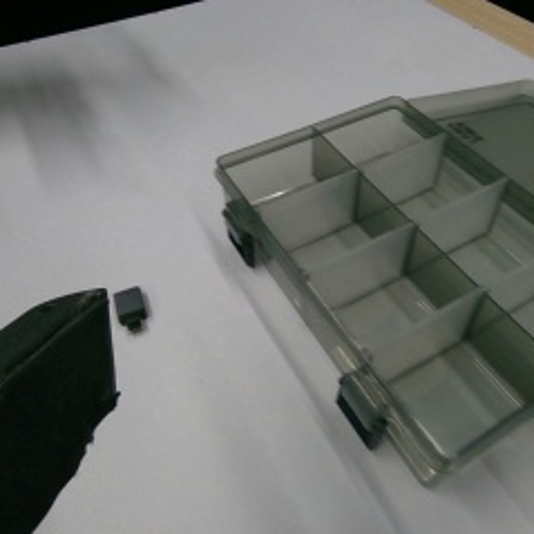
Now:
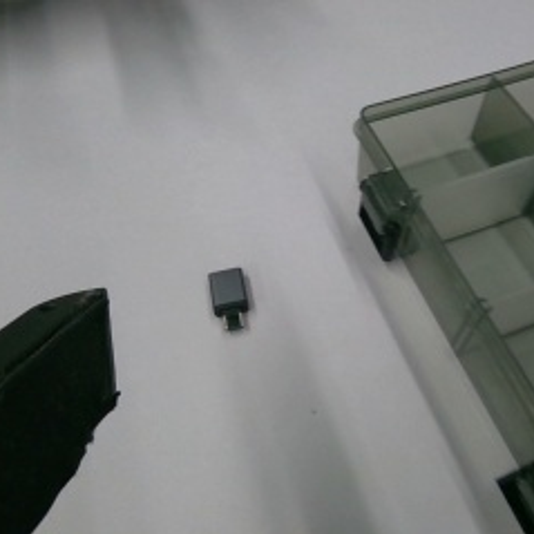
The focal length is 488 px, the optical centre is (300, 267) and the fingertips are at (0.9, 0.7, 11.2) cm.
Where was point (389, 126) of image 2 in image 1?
[240, 170]
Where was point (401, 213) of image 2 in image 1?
[249, 225]
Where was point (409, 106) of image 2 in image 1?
[253, 154]
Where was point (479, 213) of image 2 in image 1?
[318, 224]
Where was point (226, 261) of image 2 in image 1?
[127, 284]
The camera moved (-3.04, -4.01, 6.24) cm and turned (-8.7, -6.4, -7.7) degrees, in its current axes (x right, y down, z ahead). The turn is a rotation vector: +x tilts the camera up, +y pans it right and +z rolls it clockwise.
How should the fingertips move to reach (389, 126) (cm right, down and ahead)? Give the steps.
In image 1: (240, 170)
Lens distortion: small
Corrected for the turn = (240, 170) rotated by (8.7, 6.4, 7.7) degrees = (312, 87)
Parallax in x = 312 − 389 = -77 px
Pixels from centre = 312 − 300 = 12 px
Depth = (focal length × move right − pixels from centre × move ahead) / parallax = (488 × (-3.04) − 12 × 6.24) / (-77) = (-1483.52 − 74.88) / (-77) = -1558.4 / (-77) = 20.2 cm
Right of the camera = (x − centre x) × depth / focal length = (389 − 300) × 20.2 / 488 = 3.7 cm
Down from the camera = (y − centre y) × depth / focal length = (126 − 267) × 20.2 / 488 = -5.8 cm
From the fingertips = (right, down, depth) − fingertips = (3.7, -5.8, 20.2) − (0.9, 0.7, 11.2) = (2.8, -6.5, 9.0) cm
If I closed now, would that point be between the fingertips? no
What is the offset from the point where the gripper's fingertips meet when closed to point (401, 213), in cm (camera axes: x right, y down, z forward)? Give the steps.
In image 1: (249, 225)
Lens distortion: small
Corrected for the turn = (249, 225) rotated by (8.7, 6.4, 7.7) degrees = (314, 146)
Parallax in x = 314 − 401 = -87 px
Pixels from centre = 314 − 300 = 14 px
Depth = (focal length × move right − pixels from centre × move ahead) / parallax = (488 × (-3.04) − 14 × 6.24) / (-87) = (-1483.52 − 87.36) / (-87) = -1570.88 / (-87) = 18.1 cm
Right of the camera = (x − centre x) × depth / focal length = (401 − 300) × 18.1 / 488 = 3.7 cm
Down from the camera = (y − centre y) × depth / focal length = (213 − 267) × 18.1 / 488 = -2.0 cm
From the fingertips = (right, down, depth) − fingertips = (3.7, -2.0, 18.1) − (0.9, 0.7, 11.2) = (2.8, -2.7, 6.9) cm
If I closed now, would that point be between the fingertips? no
